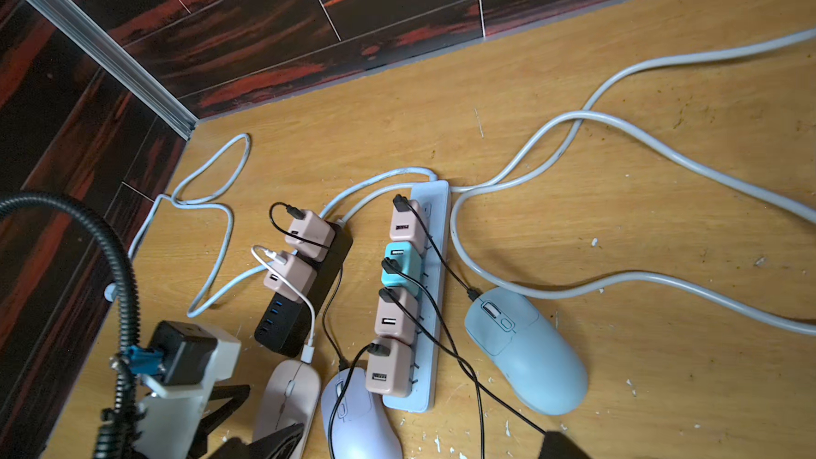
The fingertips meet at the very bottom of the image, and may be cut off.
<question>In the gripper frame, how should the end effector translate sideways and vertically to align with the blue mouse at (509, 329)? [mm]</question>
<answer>right: 96 mm, down: 67 mm</answer>
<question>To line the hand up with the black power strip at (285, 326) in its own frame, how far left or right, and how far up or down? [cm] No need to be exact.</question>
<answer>left: 12 cm, down: 12 cm</answer>
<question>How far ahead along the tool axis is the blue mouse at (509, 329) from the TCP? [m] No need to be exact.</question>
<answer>around 0.15 m</answer>
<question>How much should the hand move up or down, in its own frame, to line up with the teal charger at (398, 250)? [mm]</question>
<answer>down: 22 mm</answer>
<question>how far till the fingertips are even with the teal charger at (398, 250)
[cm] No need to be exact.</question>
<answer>around 20 cm</answer>
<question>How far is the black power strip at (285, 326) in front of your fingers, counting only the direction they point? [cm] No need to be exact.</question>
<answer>around 23 cm</answer>
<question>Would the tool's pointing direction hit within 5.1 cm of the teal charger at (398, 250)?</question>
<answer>yes</answer>
